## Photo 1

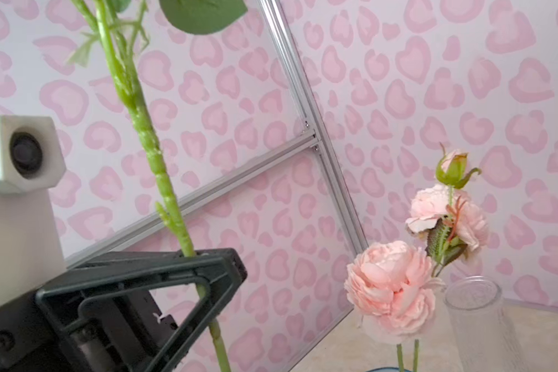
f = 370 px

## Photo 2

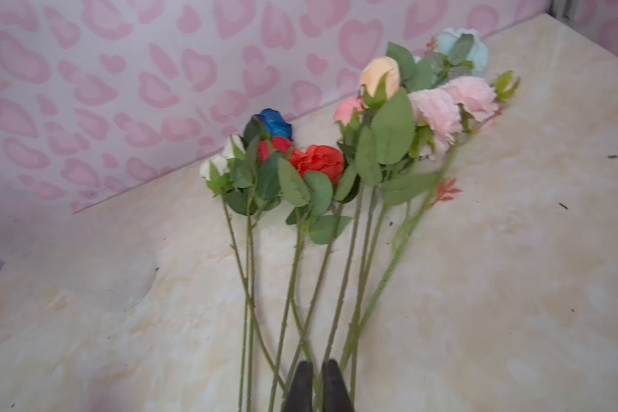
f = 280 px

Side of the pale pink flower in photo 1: right.
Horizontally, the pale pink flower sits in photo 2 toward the right.
